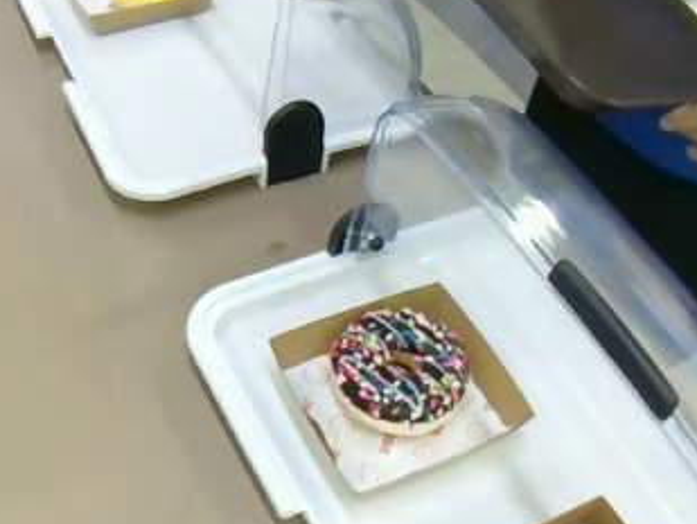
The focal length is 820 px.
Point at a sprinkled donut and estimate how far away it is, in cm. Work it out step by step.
Pixel: (400, 367)
Edge pixels: (332, 372), (468, 372)
Apparent span = 468 - 332 = 136 px
True span ≈ 9.0 cm
Distance = focal length × true span / apparent span = 820 × 9.0 / 136 = 54.3 cm
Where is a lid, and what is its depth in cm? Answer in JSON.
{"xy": [450, 161], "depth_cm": 44.5}
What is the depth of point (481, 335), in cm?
56.7
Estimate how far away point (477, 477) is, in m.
0.540
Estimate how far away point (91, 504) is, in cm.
51.0
